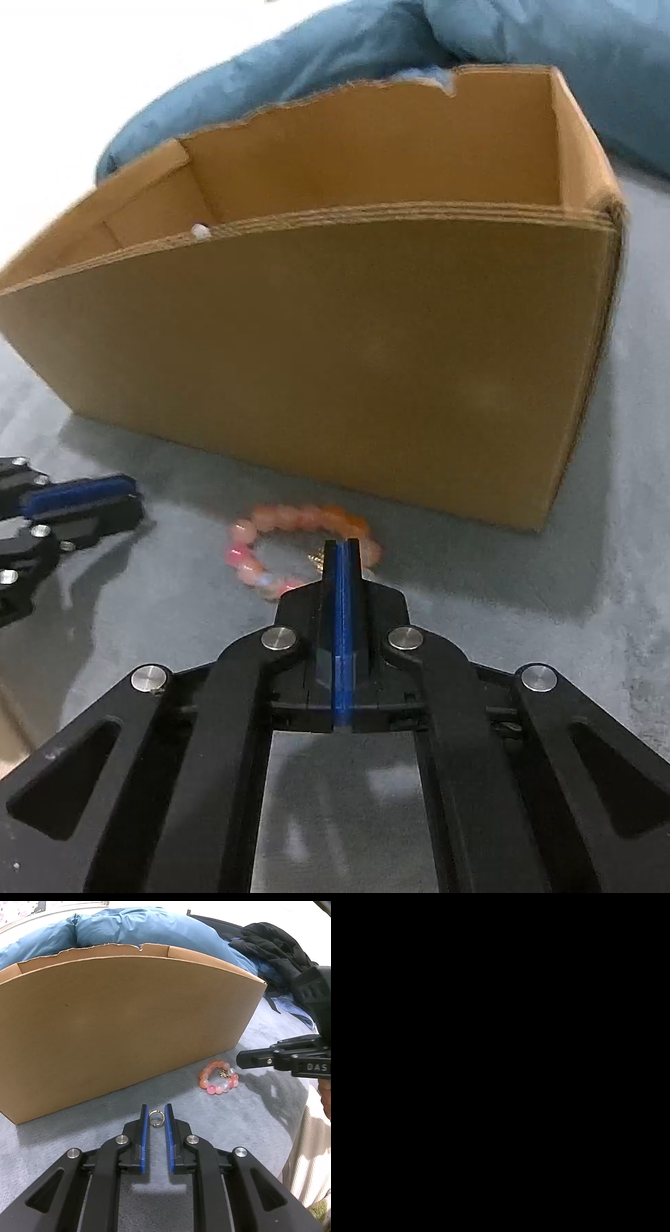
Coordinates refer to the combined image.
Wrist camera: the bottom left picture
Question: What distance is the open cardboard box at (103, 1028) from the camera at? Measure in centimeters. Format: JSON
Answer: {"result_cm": 8.1}

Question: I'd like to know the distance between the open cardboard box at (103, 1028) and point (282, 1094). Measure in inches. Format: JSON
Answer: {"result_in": 8.9}

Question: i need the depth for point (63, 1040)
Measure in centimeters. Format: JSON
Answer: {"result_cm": 7.0}

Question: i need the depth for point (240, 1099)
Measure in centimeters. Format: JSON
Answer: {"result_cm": 15.4}

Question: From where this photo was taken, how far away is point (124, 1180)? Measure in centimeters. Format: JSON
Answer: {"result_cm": 8.5}

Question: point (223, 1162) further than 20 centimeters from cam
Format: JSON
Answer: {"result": false}

